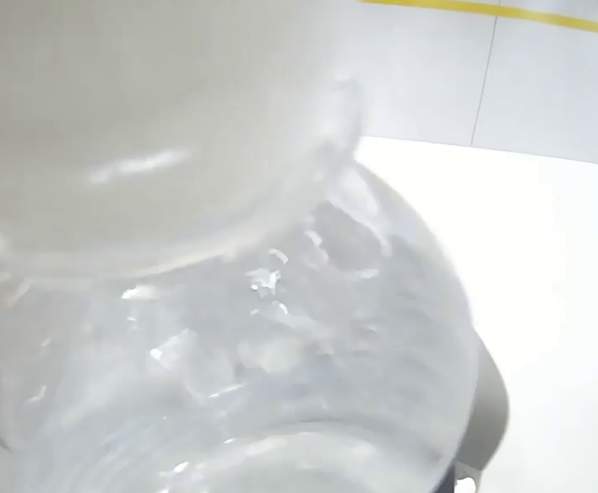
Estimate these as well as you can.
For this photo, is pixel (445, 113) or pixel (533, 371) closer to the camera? pixel (533, 371)
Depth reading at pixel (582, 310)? 0.7 ft
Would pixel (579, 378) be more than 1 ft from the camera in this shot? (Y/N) N
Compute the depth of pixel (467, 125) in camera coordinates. 4.6 ft
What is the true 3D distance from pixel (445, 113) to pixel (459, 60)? 1.1 ft
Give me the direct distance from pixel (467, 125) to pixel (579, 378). 4.4 ft
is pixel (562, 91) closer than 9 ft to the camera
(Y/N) Y
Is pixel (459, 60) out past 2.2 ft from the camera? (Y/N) Y
